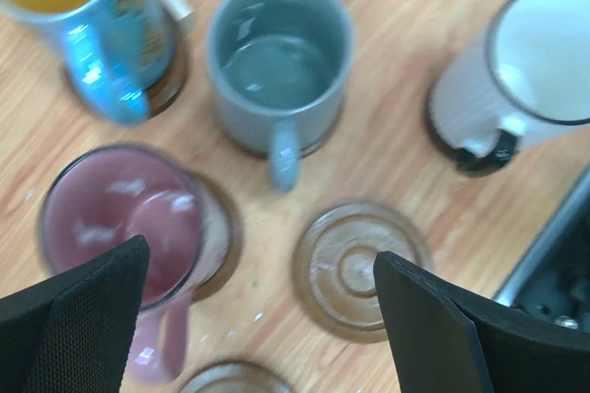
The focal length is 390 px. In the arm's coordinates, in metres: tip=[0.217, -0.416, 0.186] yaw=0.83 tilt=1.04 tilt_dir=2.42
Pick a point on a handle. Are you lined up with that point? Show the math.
Handle: pixel (107, 88)
Going straight down, the gripper lands at: (268, 267)
Gap right in the picture ≈ -0.095 m
Gap up in the picture ≈ 0.101 m
Picture right, in the arm's axes = (cos(yaw), sin(yaw)) = (cos(0.83), sin(0.83)) = (0.675, 0.738)
Picture up, in the arm's axes = (-sin(yaw), cos(yaw)) = (-0.738, 0.675)
Move = gap right × picture right + gap up × picture up = -0.095 × (0.675, 0.738) + 0.101 × (-0.738, 0.675) = (-0.139, -0.002) m
Target = tip + move = (0.217, -0.416) + (-0.139, -0.002) = (0.078, -0.418) m
Length of the move = √((-0.139)² + (-0.002)²) = 0.139 m
Lined up (within 0.02 m)? 0.139 ≥ 0.02, so no
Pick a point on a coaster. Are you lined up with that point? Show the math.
Coaster: pixel (360, 229)
Going straight down, the gripper lands at: (268, 267)
Gap right in the picture ≈ 0.073 m
Gap up in the picture ≈ 0.030 m
Picture right, in the arm's axes = (cos(yaw), sin(yaw)) = (cos(0.83), sin(0.83)) = (0.675, 0.738)
Picture up, in the arm's axes = (-sin(yaw), cos(yaw)) = (-0.738, 0.675)
Move = gap right × picture right + gap up × picture up = 0.073 × (0.675, 0.738) + 0.030 × (-0.738, 0.675) = (0.027, 0.074) m
Target = tip + move = (0.217, -0.416) + (0.027, 0.074) = (0.244, -0.342) m
Length of the move = √(0.027² + 0.074²) = 0.079 m
Lined up (within 0.02 m)? 0.079 ≥ 0.02, so no
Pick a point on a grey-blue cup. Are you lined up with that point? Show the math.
Grey-blue cup: pixel (280, 32)
Going straight down, the gripper lands at: (268, 267)
Gap right in the picture ≈ 0.007 m
Gap up in the picture ≈ 0.178 m
Picture right, in the arm's axes = (cos(yaw), sin(yaw)) = (cos(0.83), sin(0.83)) = (0.675, 0.738)
Picture up, in the arm's axes = (-sin(yaw), cos(yaw)) = (-0.738, 0.675)
Move = gap right × picture right + gap up × picture up = 0.007 × (0.675, 0.738) + 0.178 × (-0.738, 0.675) = (-0.127, 0.125) m
Target = tip + move = (0.217, -0.416) + (-0.127, 0.125) = (0.090, -0.291) m
Length of the move = √((-0.127)² + 0.125²) = 0.178 m
Lined up (within 0.02 m)? 0.178 ≥ 0.02, so no
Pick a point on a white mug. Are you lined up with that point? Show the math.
White mug: pixel (544, 74)
Going straight down, the gripper lands at: (268, 267)
Gap right in the picture ≈ 0.184 m
Gap up in the picture ≈ 0.129 m
Picture right, in the arm's axes = (cos(yaw), sin(yaw)) = (cos(0.83), sin(0.83)) = (0.675, 0.738)
Picture up, in the arm's axes = (-sin(yaw), cos(yaw)) = (-0.738, 0.675)
Move = gap right × picture right + gap up × picture up = 0.184 × (0.675, 0.738) + 0.129 × (-0.738, 0.675) = (0.029, 0.223) m
Target = tip + move = (0.217, -0.416) + (0.029, 0.223) = (0.246, -0.193) m
Length of the move = √(0.029² + 0.223²) = 0.225 m
Lined up (within 0.02 m)? 0.225 ≥ 0.02, so no
